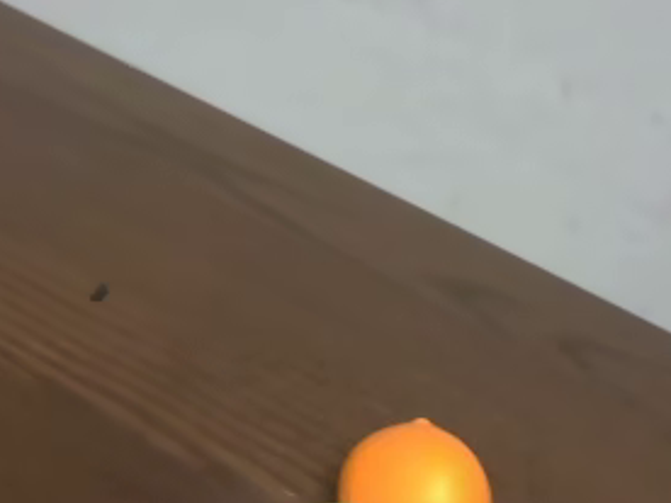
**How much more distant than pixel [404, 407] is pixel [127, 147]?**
0.145 m

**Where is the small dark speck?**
The small dark speck is on the brown surface.

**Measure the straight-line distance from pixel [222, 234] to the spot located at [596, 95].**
0.279 m

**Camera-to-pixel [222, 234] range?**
0.495 m

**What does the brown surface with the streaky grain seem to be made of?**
Wood, or something wood-look

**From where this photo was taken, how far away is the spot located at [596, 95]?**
0.554 m

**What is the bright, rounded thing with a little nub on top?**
A smooth orange object, possibly a fruit

